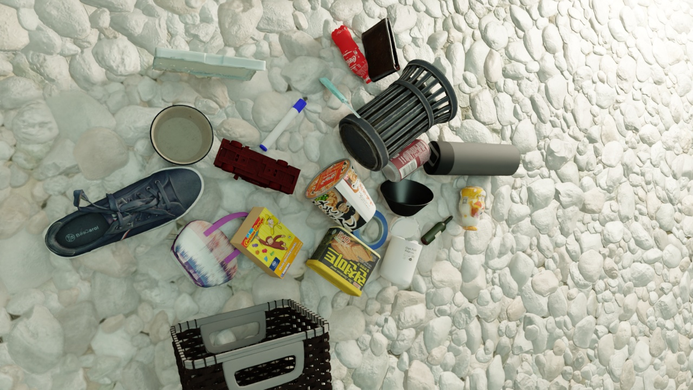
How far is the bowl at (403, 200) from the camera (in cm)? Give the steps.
Opposite edges: (381, 193), (433, 194)
Real size ≈ 12.0 cm
Size in pixels = √((433 − 381)² + (194 − 193)²) = 52 px
Focal length ≈ 500 px
Depth = focal length × real size ÷ size in pixels = 500 × 12.0 ÷ 52 = 115.4 cm
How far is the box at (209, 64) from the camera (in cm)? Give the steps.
Opposite edges: (154, 56), (265, 70)
Real size ≈ 21.5 cm
Size in pixels = √((265 − 154)² + (70 − 56)²) = 112 px
Depth = focal length × real size ÷ size in pixels = 500 × 21.5 ÷ 112 = 96.0 cm
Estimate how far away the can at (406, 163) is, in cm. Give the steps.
Opposite edges: (385, 177), (428, 144)
Real size ≈ 12.6 cm
Size in pixels = √((428 − 385)² + (177 − 144)²) = 54 px
Depth = focal length × real size ÷ size in pixels = 500 × 12.6 ÷ 54 = 116.7 cm
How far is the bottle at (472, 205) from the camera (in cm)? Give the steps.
Opposite edges: (473, 186), (470, 230)
Real size ≈ 11.0 cm
Size in pixels = √((473 − 470)² + (230 − 186)²) = 44 px
Depth = focal length × real size ÷ size in pixels = 500 × 11.0 ÷ 44 = 125.0 cm
